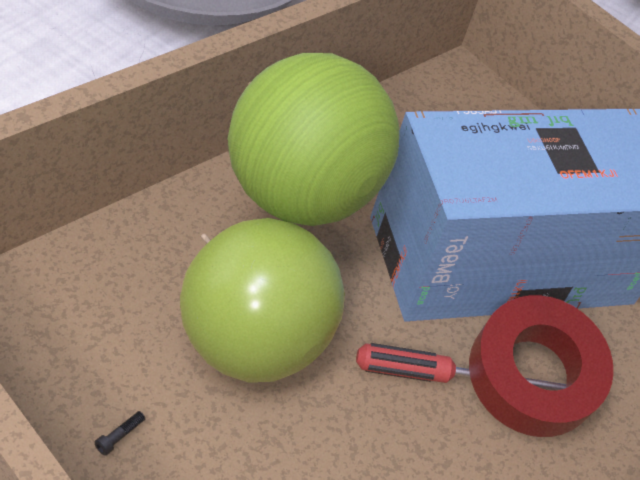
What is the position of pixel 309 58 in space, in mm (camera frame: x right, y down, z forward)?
(-4, -74, 416)

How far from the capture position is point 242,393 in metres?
0.444

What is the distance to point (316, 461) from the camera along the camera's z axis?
0.430 meters

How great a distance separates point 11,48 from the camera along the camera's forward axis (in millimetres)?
564

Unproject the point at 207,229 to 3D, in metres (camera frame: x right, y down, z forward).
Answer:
(-0.056, -0.005, 0.502)

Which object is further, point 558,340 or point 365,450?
point 558,340

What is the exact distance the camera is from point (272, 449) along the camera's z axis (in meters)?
0.429

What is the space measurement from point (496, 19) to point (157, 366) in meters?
0.306

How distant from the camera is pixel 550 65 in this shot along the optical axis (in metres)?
0.593

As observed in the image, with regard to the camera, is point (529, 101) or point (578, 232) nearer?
point (578, 232)

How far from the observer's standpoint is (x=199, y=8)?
612mm

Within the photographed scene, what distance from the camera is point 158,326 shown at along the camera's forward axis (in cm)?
45.9

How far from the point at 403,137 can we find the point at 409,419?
0.130 metres

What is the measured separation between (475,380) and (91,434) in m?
0.170

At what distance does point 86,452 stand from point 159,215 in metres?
0.134

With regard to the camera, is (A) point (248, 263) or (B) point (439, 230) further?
(B) point (439, 230)

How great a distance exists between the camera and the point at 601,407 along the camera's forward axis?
0.476 metres
